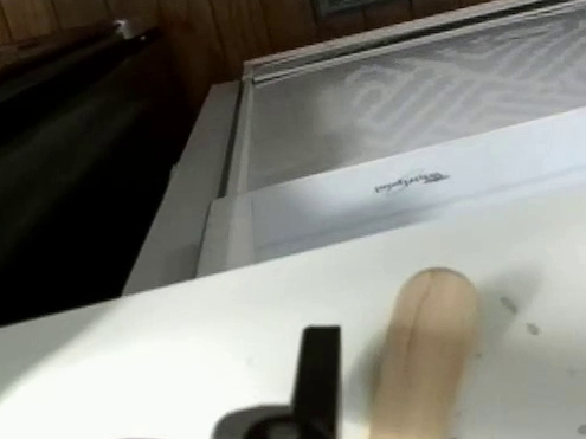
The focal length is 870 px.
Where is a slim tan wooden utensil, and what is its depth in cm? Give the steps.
Position in the image: (433, 323)
Opposite edges: (380, 364), (458, 388)
Apparent size = √((458 − 380)² + (388 − 364)²) = 82 px
Real size ≈ 1.6 cm
Distance from the camera = focal length × real size / apparent size = 870 × 1.6 / 82 = 17.0 cm
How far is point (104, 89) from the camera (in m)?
0.611
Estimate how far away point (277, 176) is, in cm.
43.4
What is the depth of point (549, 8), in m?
0.821
